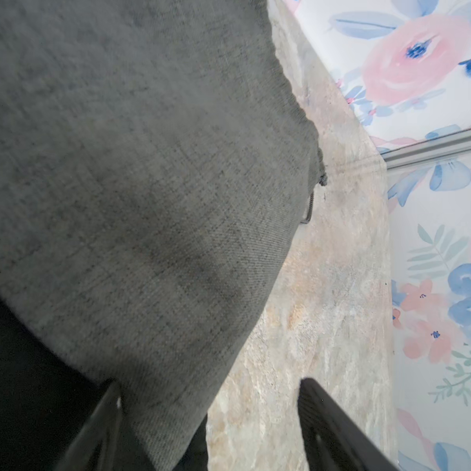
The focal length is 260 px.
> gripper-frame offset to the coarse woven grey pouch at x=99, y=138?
Left 3.8 cm / up 7.6 cm / forward 3.2 cm
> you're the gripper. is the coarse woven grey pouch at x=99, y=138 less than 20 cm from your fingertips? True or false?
True
